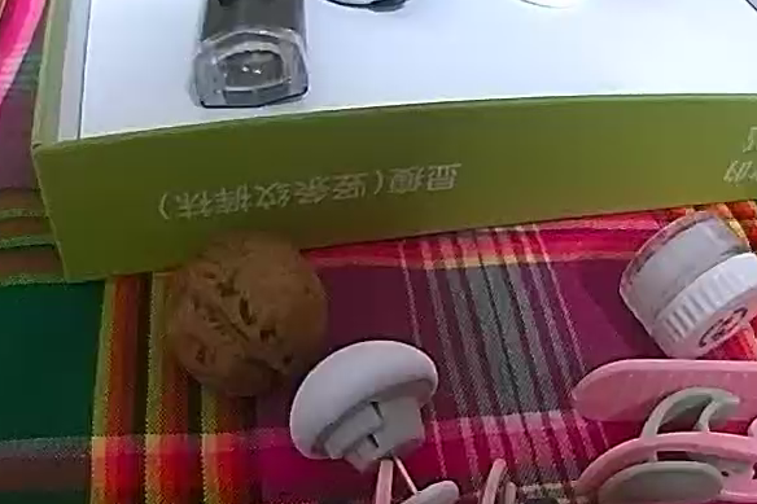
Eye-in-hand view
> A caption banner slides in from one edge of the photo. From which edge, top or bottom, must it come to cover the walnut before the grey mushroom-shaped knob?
top
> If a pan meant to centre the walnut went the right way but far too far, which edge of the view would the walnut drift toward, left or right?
right
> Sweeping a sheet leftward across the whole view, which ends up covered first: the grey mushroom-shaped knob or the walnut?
the grey mushroom-shaped knob
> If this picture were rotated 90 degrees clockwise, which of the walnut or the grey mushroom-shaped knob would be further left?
the grey mushroom-shaped knob
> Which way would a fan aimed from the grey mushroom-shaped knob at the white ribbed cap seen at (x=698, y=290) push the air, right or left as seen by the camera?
right
